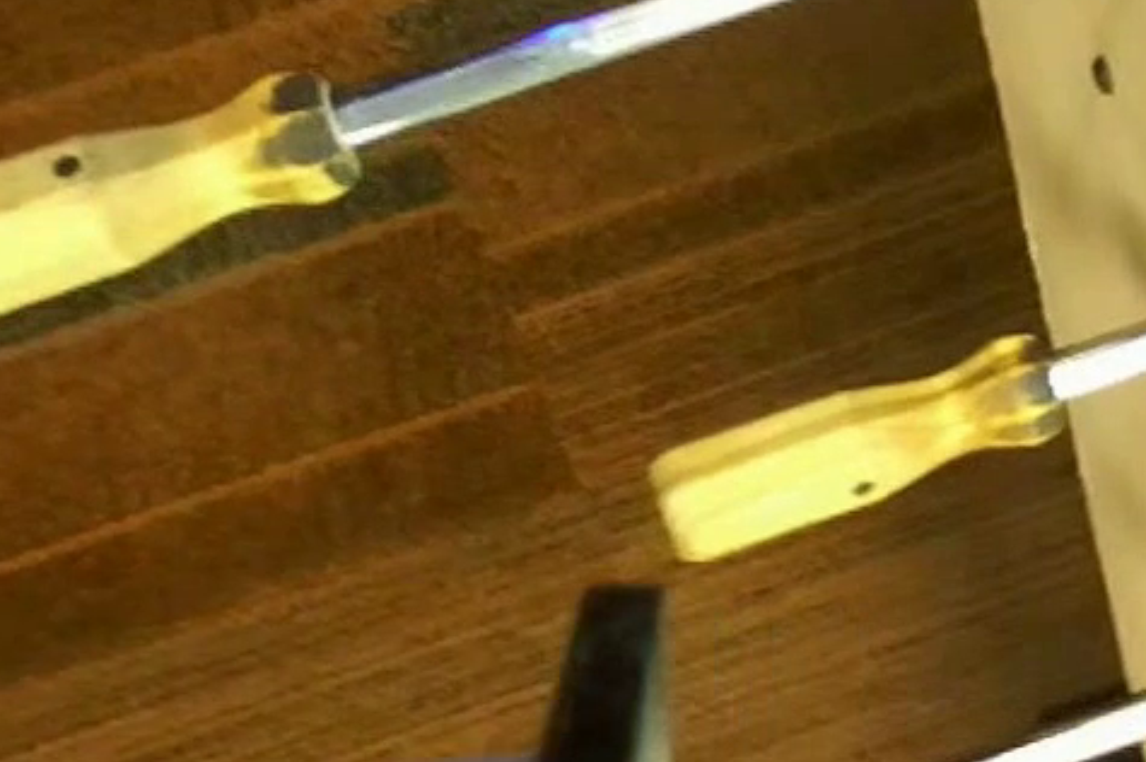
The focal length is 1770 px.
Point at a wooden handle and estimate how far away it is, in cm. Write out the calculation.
Pixel: (25, 227)
Opposite edges: (74, 137), (119, 272)
Size in the image = sqrt((119 - 74)**2 + (272 - 137)**2) = 142 px
Actual size ~ 3.4 cm
Distance = focal length * actual size / size in the image = 1770 * 3.4 / 142 = 42.4 cm
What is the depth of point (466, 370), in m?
1.410
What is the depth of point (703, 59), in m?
1.313
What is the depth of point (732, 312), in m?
1.429
